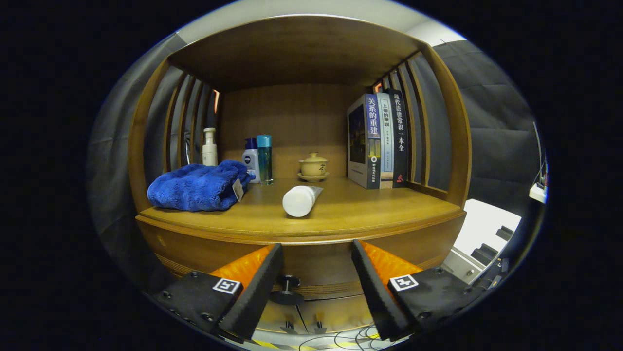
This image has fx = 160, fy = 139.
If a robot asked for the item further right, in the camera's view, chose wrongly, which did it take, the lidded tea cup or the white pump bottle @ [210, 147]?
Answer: the white pump bottle
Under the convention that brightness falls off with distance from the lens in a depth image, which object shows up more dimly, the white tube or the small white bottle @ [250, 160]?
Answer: the small white bottle
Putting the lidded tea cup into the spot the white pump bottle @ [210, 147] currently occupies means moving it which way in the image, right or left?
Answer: left
